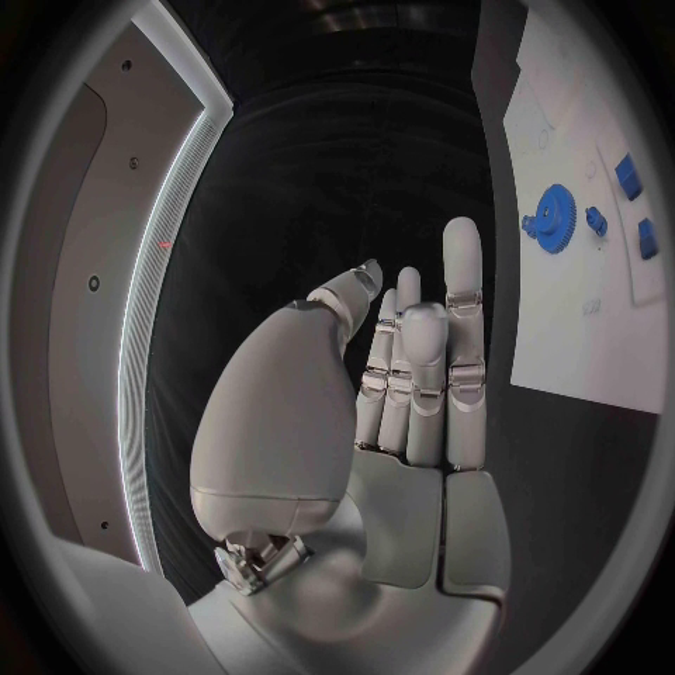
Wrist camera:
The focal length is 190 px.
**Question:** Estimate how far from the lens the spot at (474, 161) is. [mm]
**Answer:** I'd say 506mm.

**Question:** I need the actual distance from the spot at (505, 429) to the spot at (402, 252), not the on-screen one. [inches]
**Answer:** Straight line: 19.1in.

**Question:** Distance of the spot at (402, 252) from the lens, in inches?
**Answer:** The depth is 21.8in.

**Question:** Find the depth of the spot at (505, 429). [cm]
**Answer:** Estimated at 17.7cm.

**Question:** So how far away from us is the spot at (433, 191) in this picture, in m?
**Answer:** Roughly 0.543m from the viewpoint.

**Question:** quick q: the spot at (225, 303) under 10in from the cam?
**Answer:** No

